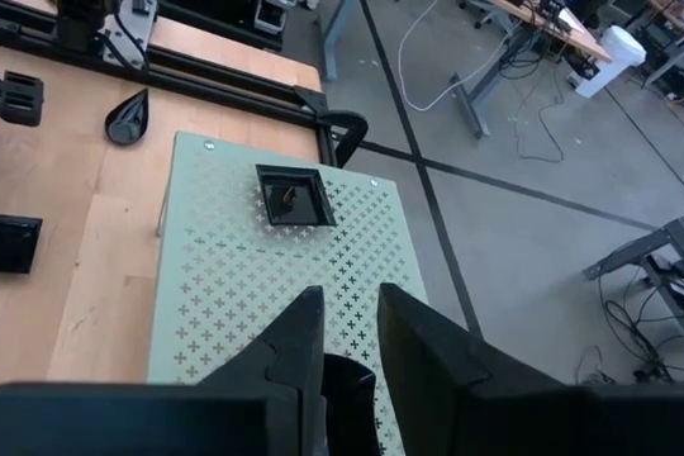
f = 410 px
To be in line with the square glossy black mini plate seen at 293,188, the fingertips should slide 2.3 centimeters to the left.
Projected onto the approach axis, the distance from the fingertips to the square glossy black mini plate seen at 293,188 comes to 25.7 centimeters.
